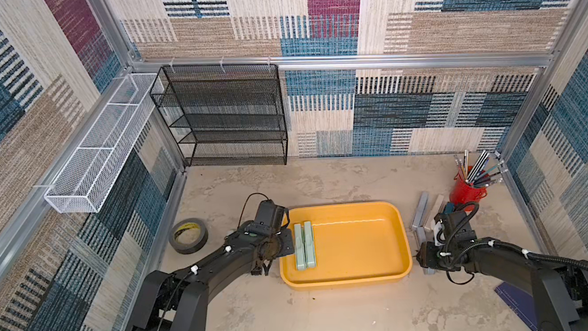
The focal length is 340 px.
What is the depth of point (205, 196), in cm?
113.3
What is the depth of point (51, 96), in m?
0.69
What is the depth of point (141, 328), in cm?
46.1
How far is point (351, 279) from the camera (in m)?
0.90
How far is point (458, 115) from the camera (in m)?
1.15
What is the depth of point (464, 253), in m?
0.70
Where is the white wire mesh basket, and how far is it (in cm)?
(86, 180), 72.1 cm
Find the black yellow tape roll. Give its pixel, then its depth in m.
(187, 237), 1.031 m
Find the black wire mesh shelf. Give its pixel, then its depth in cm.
(214, 114), 111.0 cm
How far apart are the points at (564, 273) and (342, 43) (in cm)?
75.4
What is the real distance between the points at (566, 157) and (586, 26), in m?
0.34
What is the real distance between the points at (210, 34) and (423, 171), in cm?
79.7
